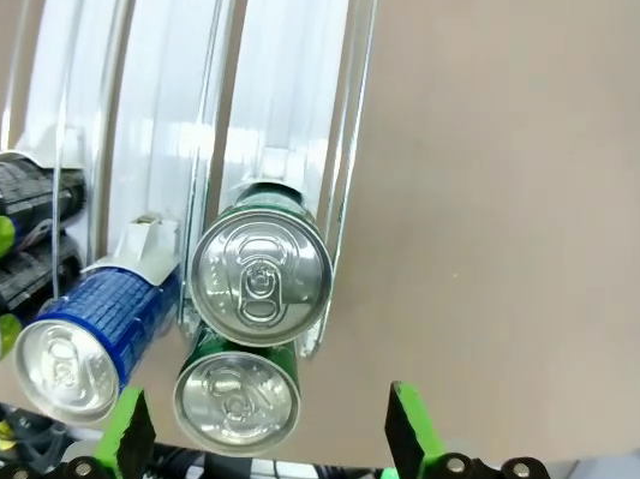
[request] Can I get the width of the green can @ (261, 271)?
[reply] Approximately 5.1 centimetres.
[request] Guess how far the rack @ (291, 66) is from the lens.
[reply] Approximately 26.0 centimetres.
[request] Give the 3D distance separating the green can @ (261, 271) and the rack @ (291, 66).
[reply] Approximately 16.5 centimetres.
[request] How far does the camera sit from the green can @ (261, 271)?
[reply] Approximately 15.3 centimetres.
